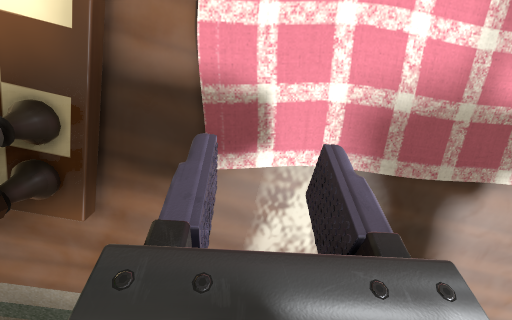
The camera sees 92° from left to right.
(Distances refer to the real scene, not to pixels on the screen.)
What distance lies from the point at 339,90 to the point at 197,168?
12.6 cm

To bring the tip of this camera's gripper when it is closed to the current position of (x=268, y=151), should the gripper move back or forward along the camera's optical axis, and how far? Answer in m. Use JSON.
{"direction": "forward", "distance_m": 0.056}

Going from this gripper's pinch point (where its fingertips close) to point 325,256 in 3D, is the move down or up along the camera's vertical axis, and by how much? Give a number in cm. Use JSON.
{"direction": "down", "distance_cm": 2.2}

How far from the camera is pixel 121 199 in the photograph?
0.196m

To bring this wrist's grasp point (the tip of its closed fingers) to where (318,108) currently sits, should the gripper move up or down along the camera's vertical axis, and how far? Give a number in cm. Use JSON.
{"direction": "up", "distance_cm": 4.1}

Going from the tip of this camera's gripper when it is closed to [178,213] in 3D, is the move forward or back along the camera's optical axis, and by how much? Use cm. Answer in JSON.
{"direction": "back", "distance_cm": 5.2}

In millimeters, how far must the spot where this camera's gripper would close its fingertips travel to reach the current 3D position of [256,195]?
74

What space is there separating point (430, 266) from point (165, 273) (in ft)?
0.229

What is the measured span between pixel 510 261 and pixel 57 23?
40.9 cm

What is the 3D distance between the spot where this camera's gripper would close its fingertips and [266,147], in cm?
5.6

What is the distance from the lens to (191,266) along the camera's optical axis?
6.1cm

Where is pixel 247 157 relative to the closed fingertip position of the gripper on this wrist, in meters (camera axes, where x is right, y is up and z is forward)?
(-0.012, 0.006, 0.056)

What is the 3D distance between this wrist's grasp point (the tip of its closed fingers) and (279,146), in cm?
5.8

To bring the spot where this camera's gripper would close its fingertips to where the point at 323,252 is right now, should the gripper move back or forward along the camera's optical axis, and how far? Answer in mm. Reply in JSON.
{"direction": "back", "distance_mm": 22}

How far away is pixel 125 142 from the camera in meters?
0.182

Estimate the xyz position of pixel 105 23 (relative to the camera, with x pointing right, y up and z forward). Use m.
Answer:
(-0.095, 0.086, 0.157)

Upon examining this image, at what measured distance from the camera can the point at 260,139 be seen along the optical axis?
18.3 centimetres

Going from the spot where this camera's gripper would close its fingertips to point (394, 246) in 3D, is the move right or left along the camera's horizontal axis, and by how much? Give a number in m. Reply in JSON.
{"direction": "right", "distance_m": 0.038}

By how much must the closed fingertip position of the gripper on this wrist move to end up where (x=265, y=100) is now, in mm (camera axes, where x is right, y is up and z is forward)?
(2, 46, 44)

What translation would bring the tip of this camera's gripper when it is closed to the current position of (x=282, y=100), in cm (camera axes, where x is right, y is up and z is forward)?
(1.4, 4.6, 4.5)
